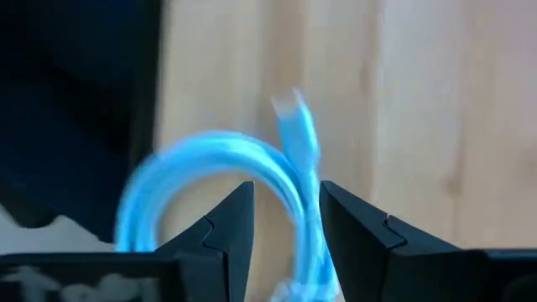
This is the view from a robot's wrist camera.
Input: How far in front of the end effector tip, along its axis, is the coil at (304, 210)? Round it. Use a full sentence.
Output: Depth-wise, along the approach, the coil at (304, 210) lies in front of the fingers by 3 cm.
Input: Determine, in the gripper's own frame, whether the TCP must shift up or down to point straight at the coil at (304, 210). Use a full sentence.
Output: For pointing at the coil at (304, 210), the required vertical shift in the gripper frame is down.
